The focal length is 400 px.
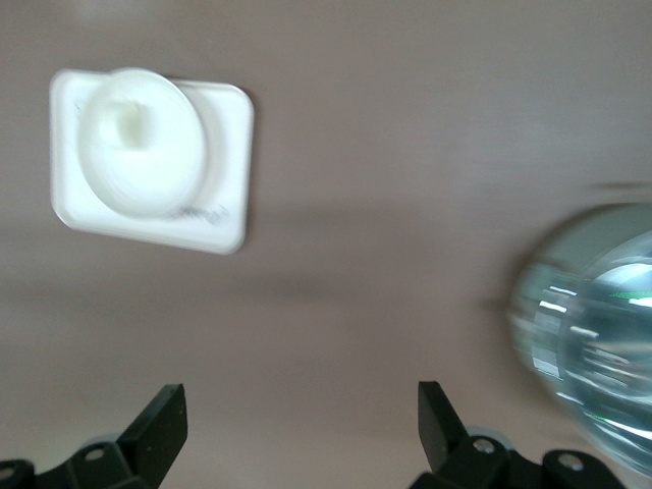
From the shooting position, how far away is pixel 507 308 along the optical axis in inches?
18.92

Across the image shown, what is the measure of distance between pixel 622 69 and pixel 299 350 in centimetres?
50.4

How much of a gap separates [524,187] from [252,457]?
542 millimetres

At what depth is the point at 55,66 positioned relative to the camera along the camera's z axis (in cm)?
55.6

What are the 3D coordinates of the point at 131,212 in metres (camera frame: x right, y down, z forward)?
(-0.281, -0.048, 0.560)

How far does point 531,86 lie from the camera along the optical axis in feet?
1.421

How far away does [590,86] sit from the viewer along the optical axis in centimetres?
42.1

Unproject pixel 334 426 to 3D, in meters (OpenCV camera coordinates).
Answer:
(0.009, 0.257, 0.560)

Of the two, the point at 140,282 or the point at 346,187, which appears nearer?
the point at 346,187

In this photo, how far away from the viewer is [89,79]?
54.6cm

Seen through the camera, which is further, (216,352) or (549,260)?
(216,352)

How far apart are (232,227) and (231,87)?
0.181 m

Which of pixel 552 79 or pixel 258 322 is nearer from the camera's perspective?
pixel 552 79

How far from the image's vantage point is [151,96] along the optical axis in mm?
525

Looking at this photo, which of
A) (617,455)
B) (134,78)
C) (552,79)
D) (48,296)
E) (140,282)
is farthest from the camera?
(48,296)

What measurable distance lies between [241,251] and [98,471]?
0.455 m

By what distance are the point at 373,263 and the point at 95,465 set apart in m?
0.426

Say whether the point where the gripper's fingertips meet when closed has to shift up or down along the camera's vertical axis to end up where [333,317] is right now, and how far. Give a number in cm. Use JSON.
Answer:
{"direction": "down", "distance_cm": 3.6}

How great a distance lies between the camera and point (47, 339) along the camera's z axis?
64.8 cm

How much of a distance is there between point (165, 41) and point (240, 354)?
44.0 centimetres

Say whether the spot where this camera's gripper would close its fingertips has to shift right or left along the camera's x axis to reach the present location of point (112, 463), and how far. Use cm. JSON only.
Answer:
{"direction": "left", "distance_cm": 4.4}

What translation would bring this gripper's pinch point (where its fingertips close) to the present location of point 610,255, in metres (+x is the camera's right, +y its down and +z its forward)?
(0.255, -0.052, 0.174)

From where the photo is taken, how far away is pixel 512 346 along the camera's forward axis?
0.488 meters

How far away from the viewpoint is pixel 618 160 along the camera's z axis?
0.427 m

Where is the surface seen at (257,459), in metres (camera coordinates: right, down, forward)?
(-0.109, 0.327, 0.599)

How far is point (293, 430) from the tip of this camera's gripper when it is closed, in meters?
0.465

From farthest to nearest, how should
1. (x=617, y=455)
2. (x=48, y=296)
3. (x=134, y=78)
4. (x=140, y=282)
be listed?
(x=48, y=296) > (x=140, y=282) > (x=134, y=78) > (x=617, y=455)
